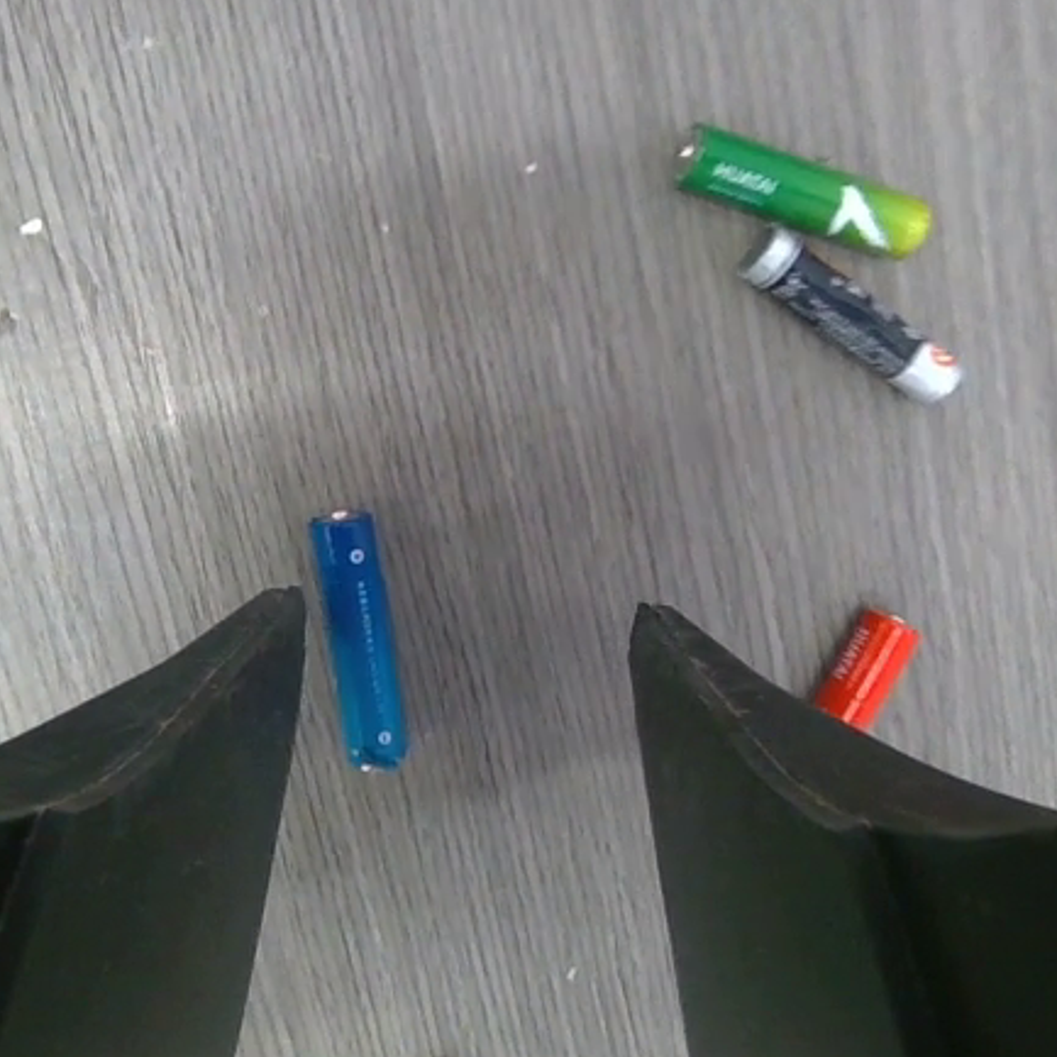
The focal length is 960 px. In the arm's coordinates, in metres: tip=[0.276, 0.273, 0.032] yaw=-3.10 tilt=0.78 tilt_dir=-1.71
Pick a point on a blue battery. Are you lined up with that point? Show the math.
Blue battery: at (357, 606)
Going straight down, the gripper lands at: (450, 597)
Offset right in the picture ~ -0.016 m
Offset up in the picture ~ 0.001 m
Picture right, in the arm's axes = (cos(yaw), sin(yaw)) = (cos(-3.10), sin(-3.10)) = (-0.999, -0.042)
Picture up, in the arm's axes = (-sin(yaw), cos(yaw)) = (0.042, -0.999)
Move = offset right * picture right + offset up * picture up = -0.016 * (-0.999, -0.042) + 0.001 * (0.042, -0.999) = (0.016, 0.000) m
New position = tip + move = (0.276, 0.273) + (0.016, 0.000) = (0.292, 0.273) m
Distance to move = sqrt(0.016**2 + 0.000**2) = 0.016 m
Lined up (within 0.02 m)? 0.016 < 0.02, so yes
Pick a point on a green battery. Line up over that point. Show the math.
Green battery: at (726, 167)
Going straight down, the gripper lands at: (450, 597)
Offset right in the picture ~ 0.042 m
Offset up in the picture ~ 0.070 m
Picture right, in the arm's axes = (cos(yaw), sin(yaw)) = (cos(-3.10), sin(-3.10)) = (-0.999, -0.042)
Picture up, in the arm's axes = (-sin(yaw), cos(yaw)) = (0.042, -0.999)
Move = offset right * picture right + offset up * picture up = 0.042 * (-0.999, -0.042) + 0.070 * (0.042, -0.999) = (-0.039, -0.072) m
New position = tip + move = (0.276, 0.273) + (-0.039, -0.072) = (0.237, 0.201) m
Distance to move = sqrt((-0.039)**2 + (-0.072)**2) = 0.082 m
Lined up to begin with (within 0.02 m)? 0.082 >= 0.02, so no
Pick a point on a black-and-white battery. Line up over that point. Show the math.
Black-and-white battery: at (779, 264)
Going straight down, the gripper lands at: (450, 597)
Offset right in the picture ~ 0.052 m
Offset up in the picture ~ 0.056 m
Picture right, in the arm's axes = (cos(yaw), sin(yaw)) = (cos(-3.10), sin(-3.10)) = (-0.999, -0.042)
Picture up, in the arm's axes = (-sin(yaw), cos(yaw)) = (0.042, -0.999)
Move = offset right * picture right + offset up * picture up = 0.052 * (-0.999, -0.042) + 0.056 * (0.042, -0.999) = (-0.050, -0.058) m
New position = tip + move = (0.276, 0.273) + (-0.050, -0.058) = (0.226, 0.215) m
Distance to move = sqrt((-0.050)**2 + (-0.058)**2) = 0.077 m
Lined up to begin with (within 0.02 m)? 0.077 >= 0.02, so no
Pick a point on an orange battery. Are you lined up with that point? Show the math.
Orange battery: at (882, 643)
Going straight down, the gripper lands at: (450, 597)
Offset right in the picture ~ 0.077 m
Offset up in the picture ~ -0.009 m
Picture right, in the arm's axes = (cos(yaw), sin(yaw)) = (cos(-3.10), sin(-3.10)) = (-0.999, -0.042)
Picture up, in the arm's axes = (-sin(yaw), cos(yaw)) = (0.042, -0.999)
Move = offset right * picture right + offset up * picture up = 0.077 * (-0.999, -0.042) + (-0.009) * (0.042, -0.999) = (-0.077, 0.006) m
New position = tip + move = (0.276, 0.273) + (-0.077, 0.006) = (0.199, 0.279) m
Distance to move = sqrt((-0.077)**2 + 0.006**2) = 0.077 m
Lined up (within 0.02 m)? 0.077 >= 0.02, so no
